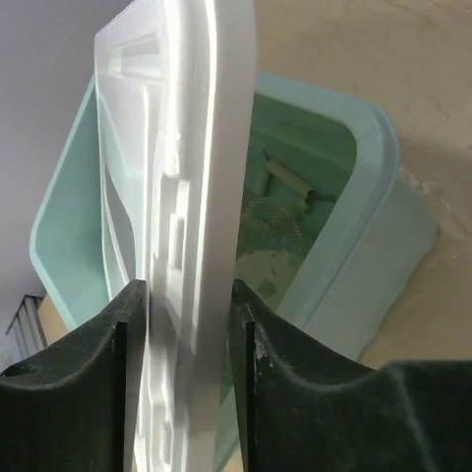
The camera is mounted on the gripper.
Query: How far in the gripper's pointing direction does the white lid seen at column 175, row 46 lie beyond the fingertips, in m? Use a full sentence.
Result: To be level with the white lid seen at column 175, row 46, the gripper must still advance 0.02m.
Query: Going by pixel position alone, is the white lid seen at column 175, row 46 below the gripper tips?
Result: No.
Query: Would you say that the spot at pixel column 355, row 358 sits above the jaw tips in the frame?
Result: No.
